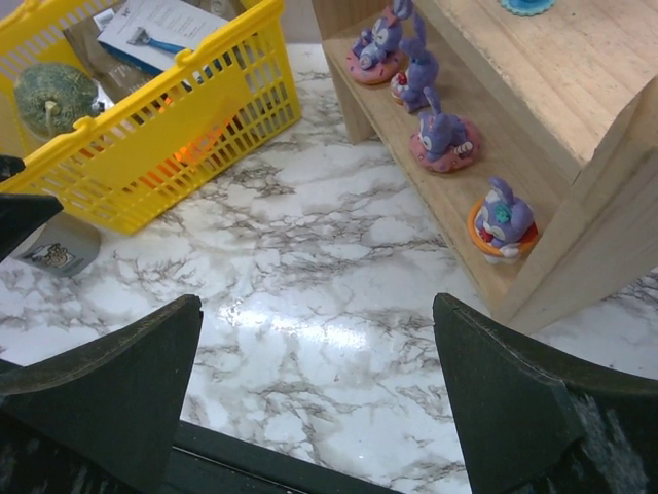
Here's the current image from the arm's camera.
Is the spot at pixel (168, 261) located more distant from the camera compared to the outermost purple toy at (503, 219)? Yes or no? yes
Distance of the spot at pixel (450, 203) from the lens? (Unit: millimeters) 371 mm
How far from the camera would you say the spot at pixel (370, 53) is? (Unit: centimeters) 42.5 cm
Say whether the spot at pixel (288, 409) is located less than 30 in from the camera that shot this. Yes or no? yes
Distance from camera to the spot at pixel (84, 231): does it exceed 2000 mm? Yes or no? no
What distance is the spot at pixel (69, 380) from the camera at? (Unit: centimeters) 7.5 cm
